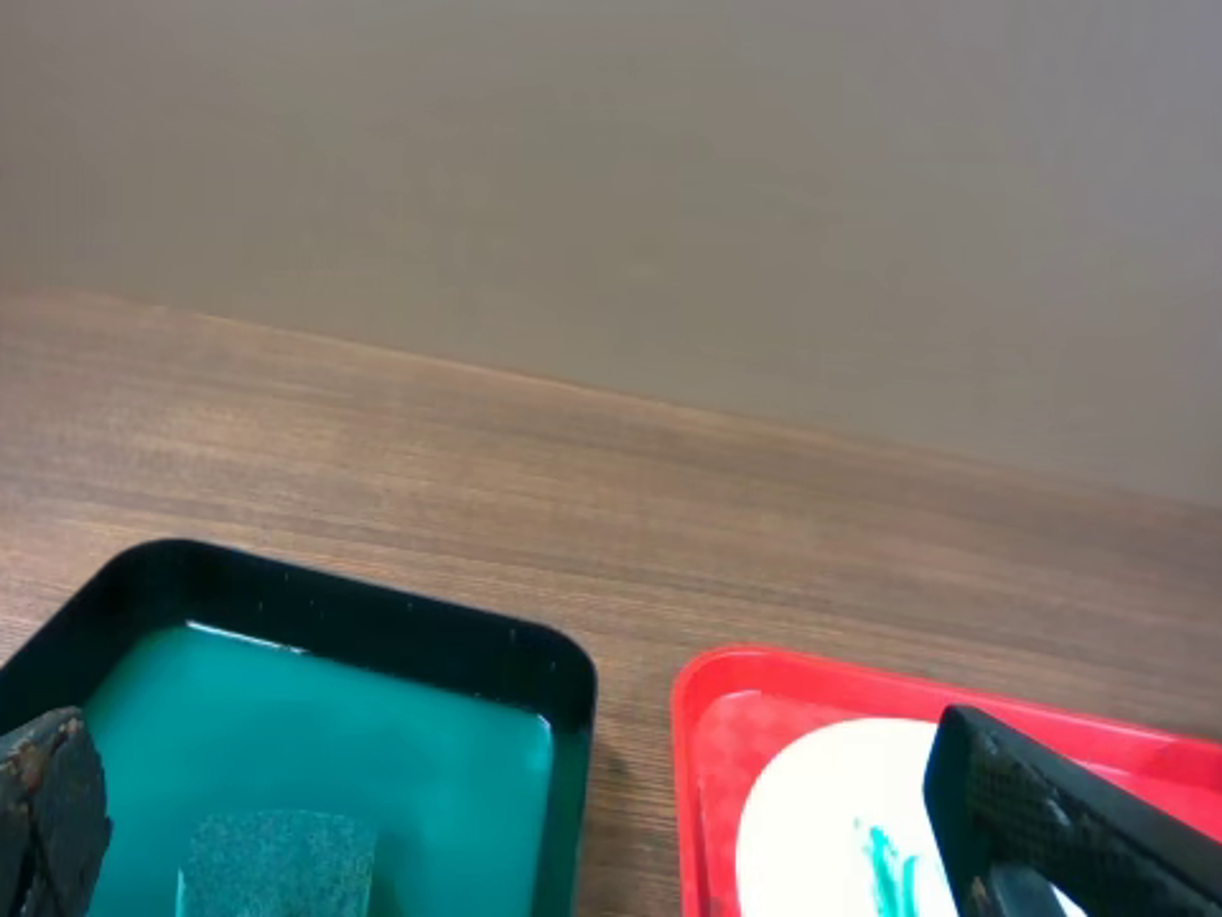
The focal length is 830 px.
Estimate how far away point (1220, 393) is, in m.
0.586
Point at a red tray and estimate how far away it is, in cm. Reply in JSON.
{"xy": [757, 691], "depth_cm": 35.8}
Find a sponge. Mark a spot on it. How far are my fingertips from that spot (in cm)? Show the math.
Where the fingertips would meet: at (513, 753), depth ≈ 9.5 cm
Sponge: at (276, 864), depth ≈ 22.6 cm
Ahead = object depth - fingertip depth = 22.6 - 9.5 = 13.1 cm
Right of the fingertips ≈ -6.6 cm
Down from the fingertips ≈ 7.7 cm
Distance = √(ahead² + right² + down²) = √(13.1² + (-6.6)² + 7.7²) = 16.6 cm
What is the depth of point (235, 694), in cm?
31.0
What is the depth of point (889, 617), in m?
0.431
